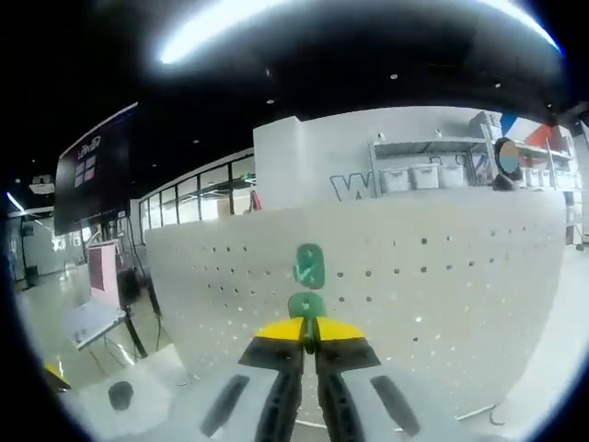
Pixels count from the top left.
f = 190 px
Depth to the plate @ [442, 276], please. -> Roughly 14.2 cm.
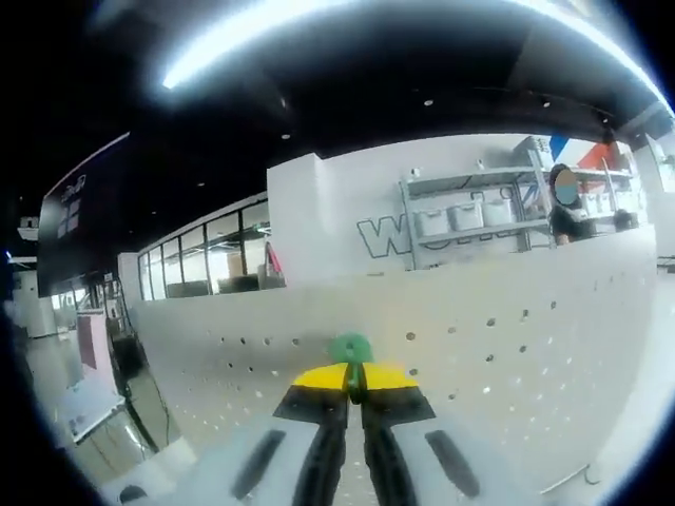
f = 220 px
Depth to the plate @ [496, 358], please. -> Roughly 11.1 cm.
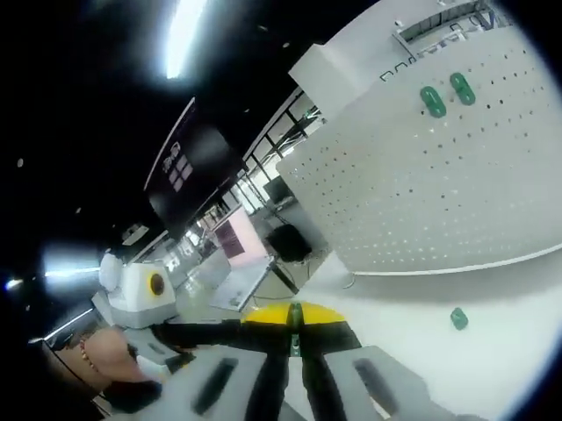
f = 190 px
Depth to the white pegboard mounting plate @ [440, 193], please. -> Roughly 22.1 cm.
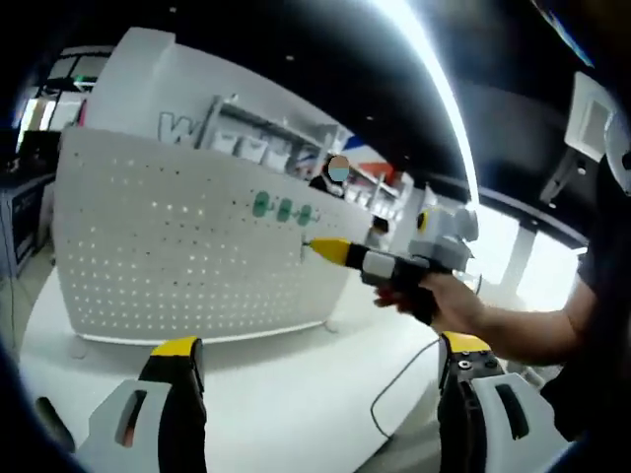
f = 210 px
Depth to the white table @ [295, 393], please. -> Roughly 33.2 cm.
